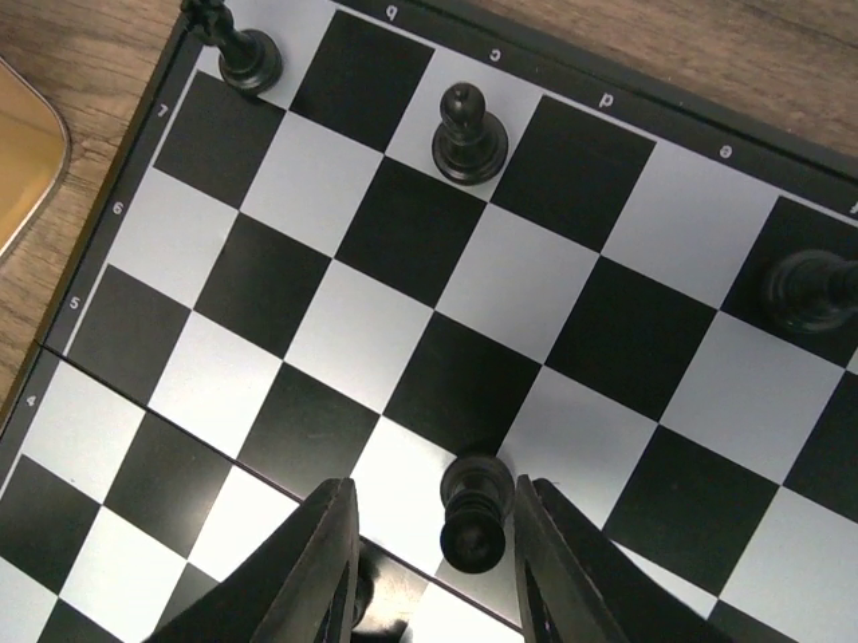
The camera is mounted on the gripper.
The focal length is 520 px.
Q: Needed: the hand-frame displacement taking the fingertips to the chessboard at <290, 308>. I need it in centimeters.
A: 4.0 centimetres to the left, 1.3 centimetres up, 6.1 centimetres forward
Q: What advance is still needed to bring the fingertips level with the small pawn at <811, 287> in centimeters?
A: Roughly 3.5 centimetres
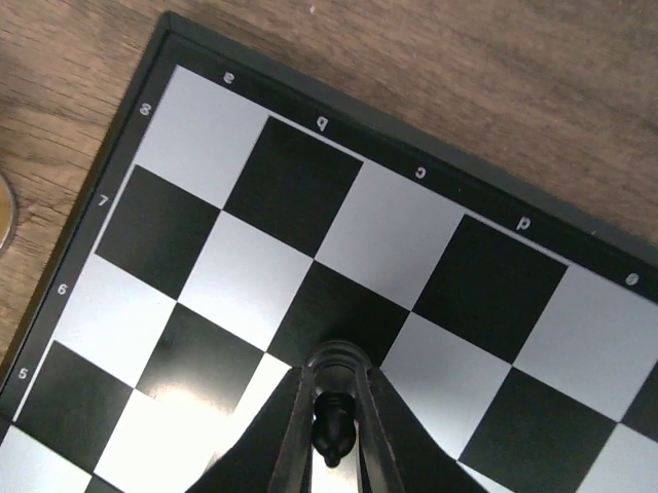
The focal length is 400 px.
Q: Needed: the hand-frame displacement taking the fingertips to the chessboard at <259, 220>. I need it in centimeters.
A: 2.2 centimetres to the left, 2.8 centimetres up, 3.9 centimetres forward
